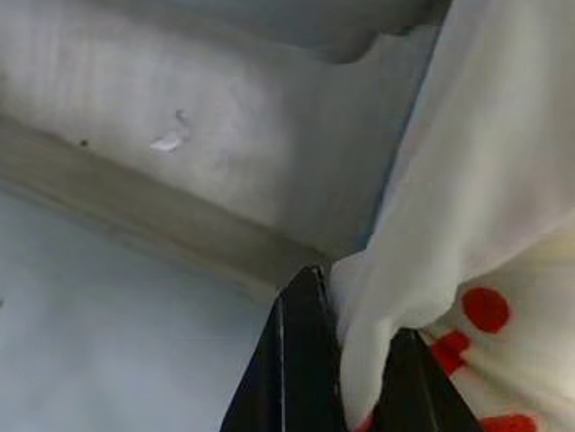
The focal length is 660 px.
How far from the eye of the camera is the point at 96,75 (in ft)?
2.064

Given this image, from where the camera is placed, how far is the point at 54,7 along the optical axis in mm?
617

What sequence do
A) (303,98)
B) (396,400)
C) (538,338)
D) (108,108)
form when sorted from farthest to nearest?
(108,108) → (303,98) → (538,338) → (396,400)

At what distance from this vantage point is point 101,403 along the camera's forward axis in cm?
40.5

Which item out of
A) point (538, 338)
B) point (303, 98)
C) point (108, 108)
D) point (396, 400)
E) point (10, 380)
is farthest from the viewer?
point (108, 108)

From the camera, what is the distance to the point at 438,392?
76mm

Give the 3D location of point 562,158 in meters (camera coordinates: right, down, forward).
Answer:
(0.031, -0.006, 0.075)

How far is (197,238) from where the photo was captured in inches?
21.79

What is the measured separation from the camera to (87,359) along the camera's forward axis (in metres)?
0.432

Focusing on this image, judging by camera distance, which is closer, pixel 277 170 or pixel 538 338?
pixel 538 338

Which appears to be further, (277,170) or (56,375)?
(277,170)

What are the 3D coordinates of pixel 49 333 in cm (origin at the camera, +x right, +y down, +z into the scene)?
(-16.1, 8.0, 44.5)

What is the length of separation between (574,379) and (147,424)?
343mm

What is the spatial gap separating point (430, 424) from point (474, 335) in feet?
0.101

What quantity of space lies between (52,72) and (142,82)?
107 mm

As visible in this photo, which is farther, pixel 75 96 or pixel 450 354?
pixel 75 96

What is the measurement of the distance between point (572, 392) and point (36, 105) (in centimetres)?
65.6

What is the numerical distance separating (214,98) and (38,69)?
0.673 ft

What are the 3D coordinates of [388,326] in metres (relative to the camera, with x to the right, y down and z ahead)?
(0.012, 0.013, 0.078)

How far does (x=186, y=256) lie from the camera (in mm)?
535

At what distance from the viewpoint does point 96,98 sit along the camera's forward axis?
637 millimetres

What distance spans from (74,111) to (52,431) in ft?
1.164

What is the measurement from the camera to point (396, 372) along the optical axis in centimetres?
7.7
